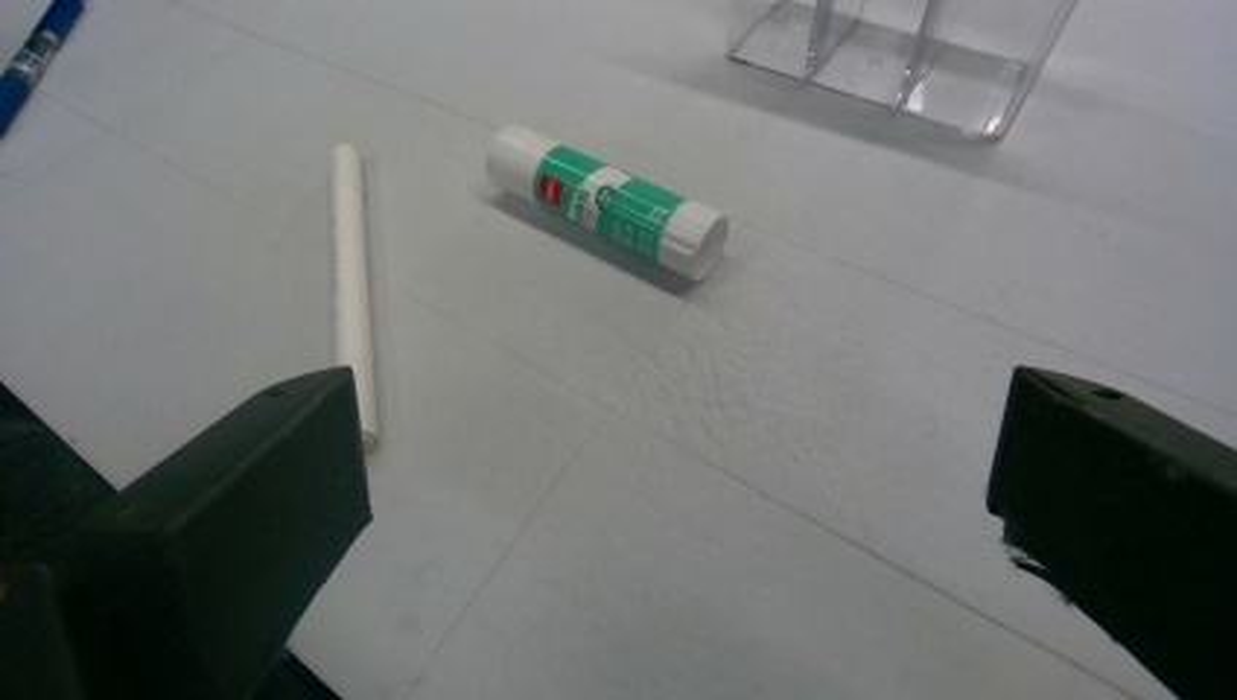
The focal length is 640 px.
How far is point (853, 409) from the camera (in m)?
0.20
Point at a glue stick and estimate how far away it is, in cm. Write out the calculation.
Location: (628, 211)
Edges: (591, 229), (618, 171)
Apparent span = √((618 − 591)² + (229 − 171)²) = 64 px
Real span ≈ 2.3 cm
Distance = focal length × real span / apparent span = 640 × 2.3 / 64 = 23.0 cm
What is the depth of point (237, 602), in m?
0.06
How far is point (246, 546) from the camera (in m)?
0.06
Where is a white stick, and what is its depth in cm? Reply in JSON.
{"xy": [354, 333], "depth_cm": 22.0}
